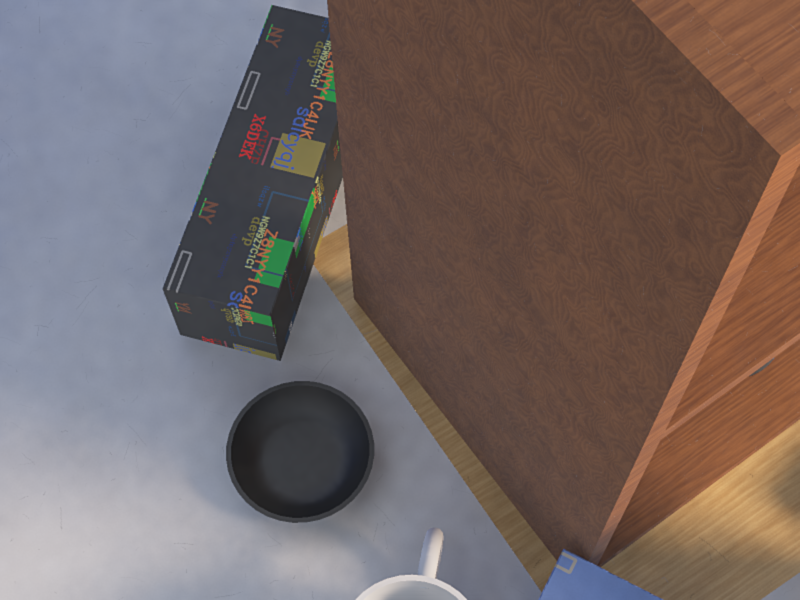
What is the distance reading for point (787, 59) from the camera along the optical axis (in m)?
0.387

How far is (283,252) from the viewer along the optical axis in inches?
33.36

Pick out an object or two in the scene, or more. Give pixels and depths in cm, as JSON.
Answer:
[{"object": "box", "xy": [263, 195], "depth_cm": 86.3}]

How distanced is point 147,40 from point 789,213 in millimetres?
524

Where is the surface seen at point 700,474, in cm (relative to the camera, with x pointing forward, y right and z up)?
(85.0, 18.2, -10.6)

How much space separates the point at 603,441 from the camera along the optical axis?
63.8cm

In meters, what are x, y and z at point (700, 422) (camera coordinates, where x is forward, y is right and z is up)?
(0.864, 0.185, -0.075)

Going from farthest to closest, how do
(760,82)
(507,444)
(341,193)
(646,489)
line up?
(341,193) → (646,489) → (507,444) → (760,82)

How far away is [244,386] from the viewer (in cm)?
89.0

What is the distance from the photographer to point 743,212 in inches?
16.06

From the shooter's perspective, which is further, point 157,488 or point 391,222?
point 157,488

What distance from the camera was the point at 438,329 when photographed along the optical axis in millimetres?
775

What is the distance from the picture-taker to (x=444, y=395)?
850 mm

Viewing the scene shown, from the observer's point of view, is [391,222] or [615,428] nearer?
[615,428]

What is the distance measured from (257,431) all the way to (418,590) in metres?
0.161

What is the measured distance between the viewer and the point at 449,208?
63.9 cm

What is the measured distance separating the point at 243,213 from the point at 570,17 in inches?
17.82

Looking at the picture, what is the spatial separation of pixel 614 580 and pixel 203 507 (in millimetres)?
256
